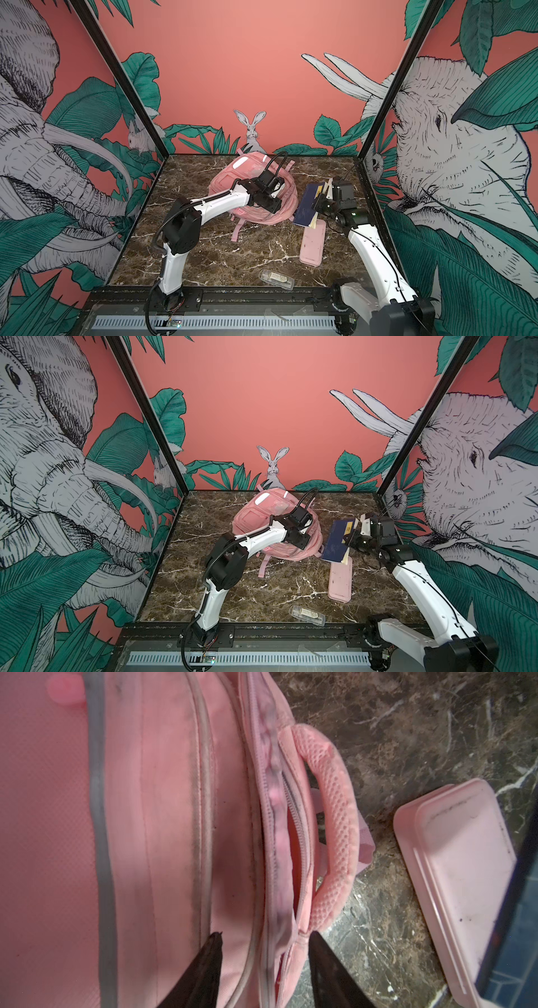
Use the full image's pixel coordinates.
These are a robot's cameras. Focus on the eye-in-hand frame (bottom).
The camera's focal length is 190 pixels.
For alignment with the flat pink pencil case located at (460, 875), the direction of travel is right.
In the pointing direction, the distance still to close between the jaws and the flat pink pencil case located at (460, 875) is 6.7 cm.
